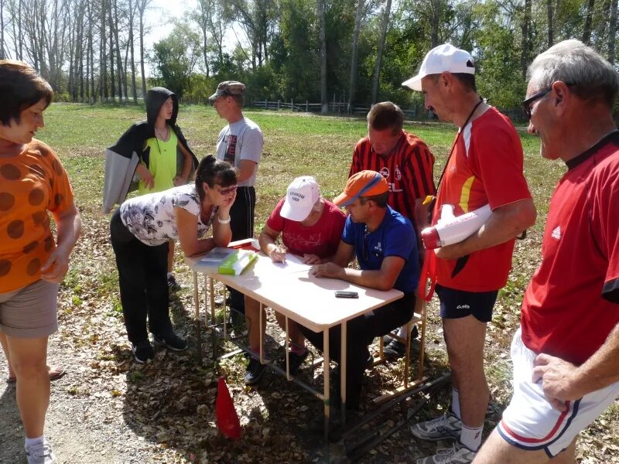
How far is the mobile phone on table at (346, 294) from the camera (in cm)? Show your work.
Edges: (334, 294), (358, 295)
Actual size ≈ 13.5 cm
Size in the image = √((358 - 334)² + (295 - 294)²) = 24 px
Focal length ≈ 470 px
Depth = focal length · actual size / size in the image = 470 · 13.5 / 24 = 264.4 cm
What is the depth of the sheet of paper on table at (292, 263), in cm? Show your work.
Edges: (274, 261), (309, 270)
Actual size ≈ 24.6 cm
Size in the image = √((309 - 274)² + (270 - 261)²) = 36 px
Depth = focal length · actual size / size in the image = 470 · 24.6 / 36 = 321.2 cm
